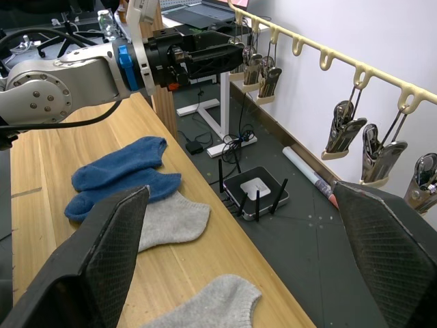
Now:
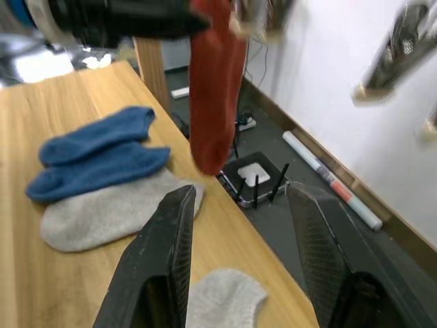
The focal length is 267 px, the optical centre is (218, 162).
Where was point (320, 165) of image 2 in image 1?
[318, 179]
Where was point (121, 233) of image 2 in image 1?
[144, 246]
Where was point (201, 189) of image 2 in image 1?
[207, 208]
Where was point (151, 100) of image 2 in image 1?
[163, 130]
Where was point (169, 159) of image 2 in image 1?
[181, 183]
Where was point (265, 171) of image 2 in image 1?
[266, 185]
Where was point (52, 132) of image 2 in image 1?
[80, 161]
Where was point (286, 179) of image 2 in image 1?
[286, 192]
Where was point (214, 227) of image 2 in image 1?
[218, 241]
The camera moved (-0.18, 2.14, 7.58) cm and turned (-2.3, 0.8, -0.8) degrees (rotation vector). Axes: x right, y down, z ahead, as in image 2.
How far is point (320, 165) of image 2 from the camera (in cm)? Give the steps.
Same point in image 1: (318, 179)
Lens distortion: small
With the camera's turn undone = (318, 179) rotated by (2.3, -0.8, 0.8) degrees = (313, 170)
Shift in x = 313 - 320 = -7 px, too small to triangulate
Depth: about 122.0 cm
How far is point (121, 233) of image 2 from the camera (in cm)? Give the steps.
Same point in image 1: (144, 246)
Lens distortion: small
With the camera's turn undone = (144, 246) rotated by (2.3, -0.8, 0.8) degrees = (140, 234)
Shift in x = 140 - 121 = 19 px
Pixels from centre = 140 - 218 = -78 px
Depth = (focal length * move right - pixels from centre * move ahead) / shift = (267 * (-0.18) - (-78) * 7.58) / 19 = (-48.06 - (-591.24)) / 19 = 543.18 / 19 = 28.6 cm
